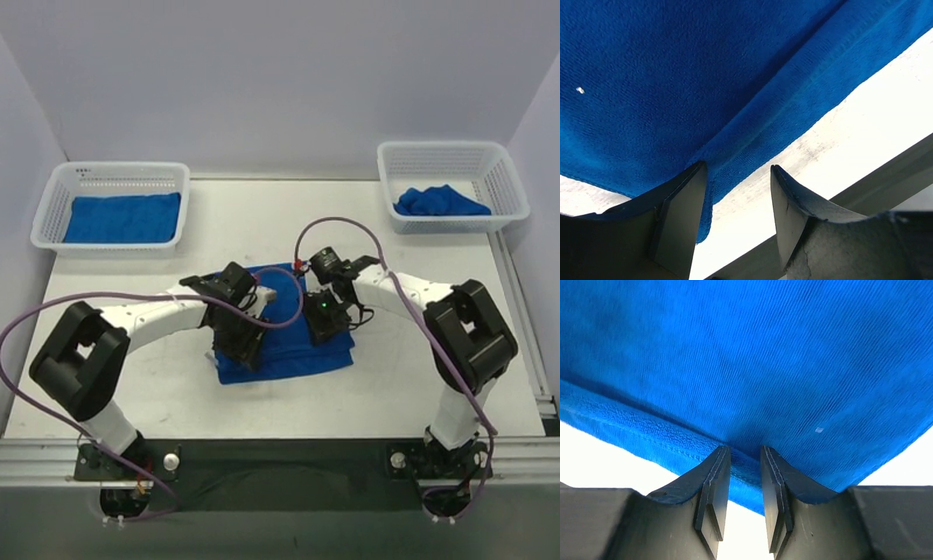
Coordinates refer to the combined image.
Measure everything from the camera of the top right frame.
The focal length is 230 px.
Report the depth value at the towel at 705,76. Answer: The depth is 11.7 cm.
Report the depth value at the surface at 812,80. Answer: The depth is 13.5 cm.
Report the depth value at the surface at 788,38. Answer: The depth is 12.0 cm.
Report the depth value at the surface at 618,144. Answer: The depth is 12.2 cm.
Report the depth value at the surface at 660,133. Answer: The depth is 12.8 cm.
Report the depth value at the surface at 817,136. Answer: The depth is 18.6 cm.
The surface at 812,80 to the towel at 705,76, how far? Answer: Just about 6.3 cm.
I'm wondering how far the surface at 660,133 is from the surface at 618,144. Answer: It's about 2.2 cm.
